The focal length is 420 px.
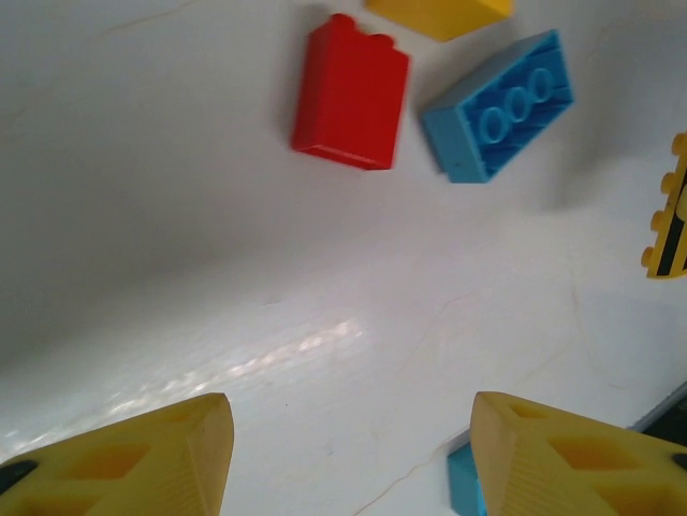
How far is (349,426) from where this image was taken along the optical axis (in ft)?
0.548

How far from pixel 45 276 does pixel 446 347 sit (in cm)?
15.2

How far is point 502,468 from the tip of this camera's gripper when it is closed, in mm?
33

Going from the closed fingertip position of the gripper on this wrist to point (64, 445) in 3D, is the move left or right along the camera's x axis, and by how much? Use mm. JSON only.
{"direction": "left", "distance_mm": 48}

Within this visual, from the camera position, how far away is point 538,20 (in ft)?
0.633

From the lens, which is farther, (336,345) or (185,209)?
(336,345)

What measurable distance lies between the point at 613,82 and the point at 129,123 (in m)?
0.248

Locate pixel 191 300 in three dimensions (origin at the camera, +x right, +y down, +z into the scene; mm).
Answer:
(-46, 13, 127)

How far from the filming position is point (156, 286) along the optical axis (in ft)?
0.398

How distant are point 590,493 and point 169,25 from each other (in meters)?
0.137

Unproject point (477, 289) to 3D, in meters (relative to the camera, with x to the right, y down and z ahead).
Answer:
(0.062, 0.015, 0.196)

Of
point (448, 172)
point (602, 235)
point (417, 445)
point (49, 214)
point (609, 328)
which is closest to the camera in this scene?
point (49, 214)

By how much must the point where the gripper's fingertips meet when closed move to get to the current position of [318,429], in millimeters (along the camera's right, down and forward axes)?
(-11, 30, 66)

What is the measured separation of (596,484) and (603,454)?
0.58 inches

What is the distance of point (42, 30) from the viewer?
10.0 centimetres

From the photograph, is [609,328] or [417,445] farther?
[609,328]

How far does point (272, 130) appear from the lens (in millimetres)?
133

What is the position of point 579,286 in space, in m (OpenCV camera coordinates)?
(0.136, 0.017, 0.243)

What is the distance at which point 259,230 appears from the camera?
0.136 meters

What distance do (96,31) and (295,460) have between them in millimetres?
148

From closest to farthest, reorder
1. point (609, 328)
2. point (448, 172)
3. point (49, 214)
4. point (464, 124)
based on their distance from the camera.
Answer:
point (49, 214) → point (464, 124) → point (448, 172) → point (609, 328)

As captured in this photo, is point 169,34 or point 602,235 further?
point 602,235

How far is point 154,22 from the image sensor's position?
0.367 feet

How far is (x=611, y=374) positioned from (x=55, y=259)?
0.317 metres

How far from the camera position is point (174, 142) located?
0.389ft

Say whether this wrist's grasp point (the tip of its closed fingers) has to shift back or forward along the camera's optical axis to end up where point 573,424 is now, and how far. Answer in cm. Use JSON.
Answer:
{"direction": "back", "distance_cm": 2.0}

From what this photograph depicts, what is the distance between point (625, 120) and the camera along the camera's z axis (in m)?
0.246
